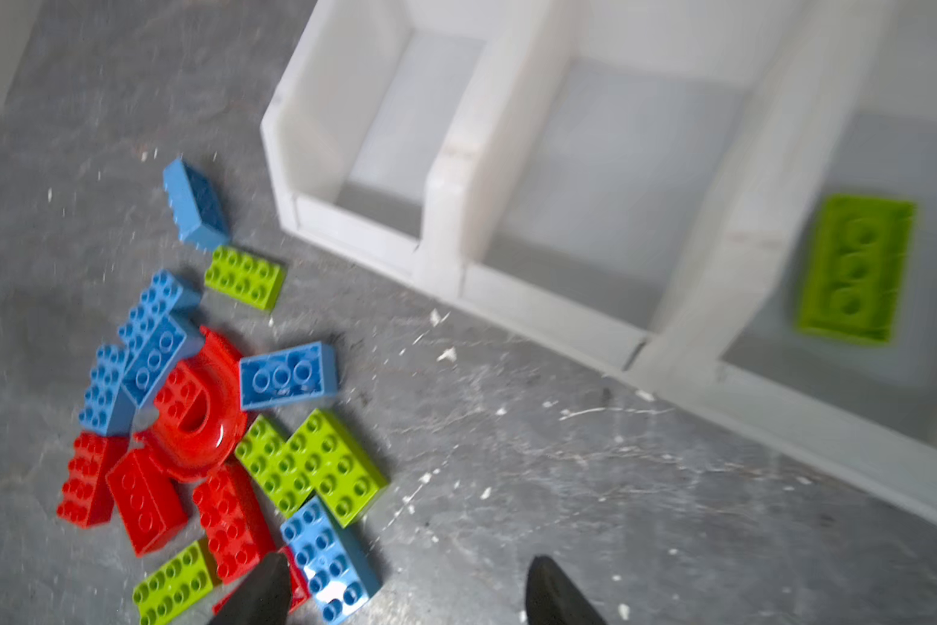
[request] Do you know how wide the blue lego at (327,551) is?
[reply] 3.6 centimeters
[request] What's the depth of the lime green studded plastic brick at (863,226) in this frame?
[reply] 18.6 centimeters
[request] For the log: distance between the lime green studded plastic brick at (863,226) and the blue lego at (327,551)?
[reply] 31.4 centimeters
